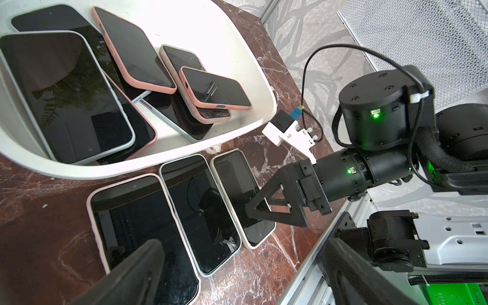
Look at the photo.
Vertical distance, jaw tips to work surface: 6.2 inches
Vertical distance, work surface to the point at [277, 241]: 0.0 inches
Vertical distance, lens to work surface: 9.7 inches
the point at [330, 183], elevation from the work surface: 5.5 inches
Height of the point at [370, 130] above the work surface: 8.0 inches
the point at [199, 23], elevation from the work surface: 1.4 inches
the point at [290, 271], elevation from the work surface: 0.0 inches
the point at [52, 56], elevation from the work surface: 1.3 inches
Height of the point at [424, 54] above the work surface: 11.7 inches
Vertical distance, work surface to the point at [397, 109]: 9.0 inches
